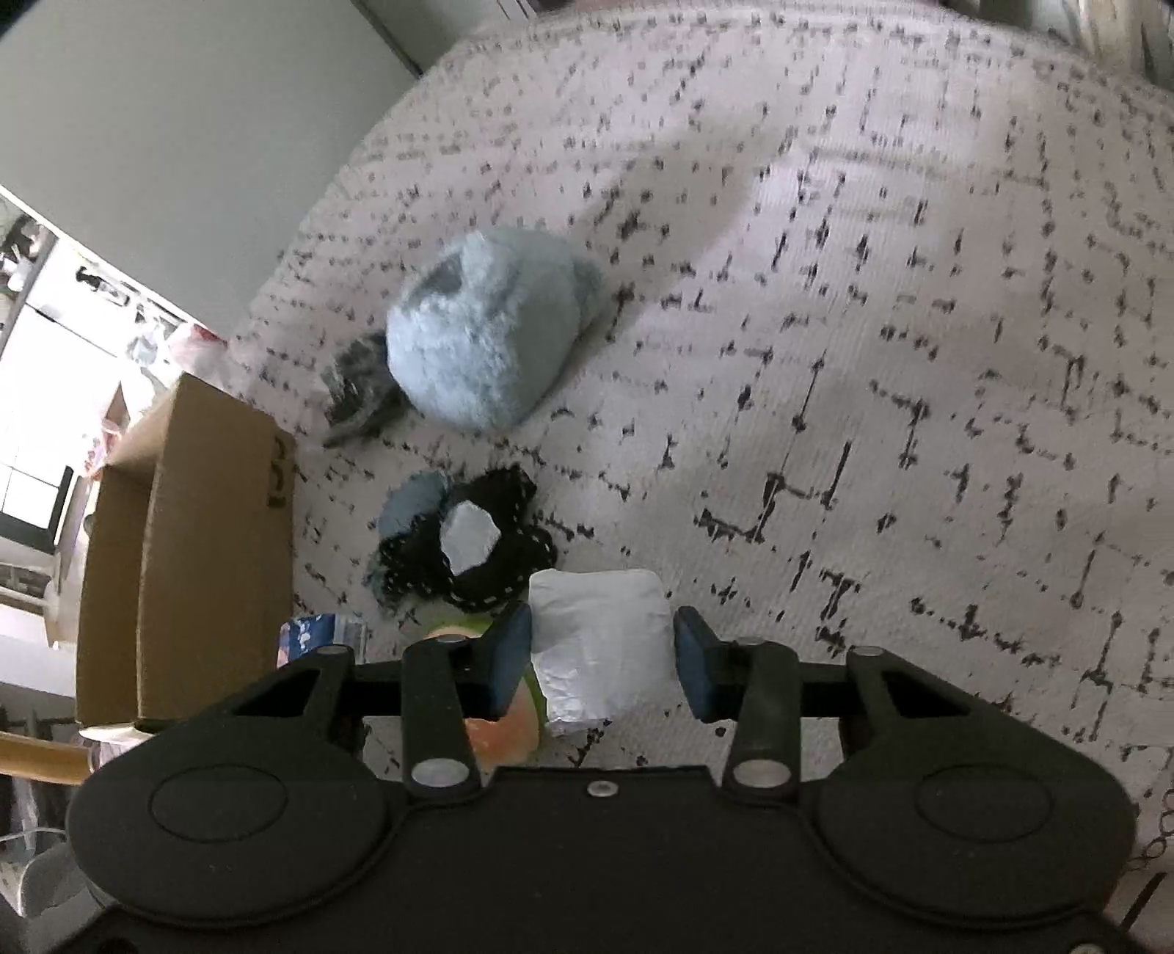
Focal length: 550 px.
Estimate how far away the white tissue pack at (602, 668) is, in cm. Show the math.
Physical span ≈ 3.8 cm
Edges: (597, 572), (606, 720)
Span in the image = sqrt((606 - 597)^2 + (720 - 572)^2) = 148 px
Distance from the camera = focal length * physical span / span in the image = 550 * 3.8 / 148 = 14.1 cm
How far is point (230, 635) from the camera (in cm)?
22.4
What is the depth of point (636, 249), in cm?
25.0
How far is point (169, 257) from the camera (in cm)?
90.3
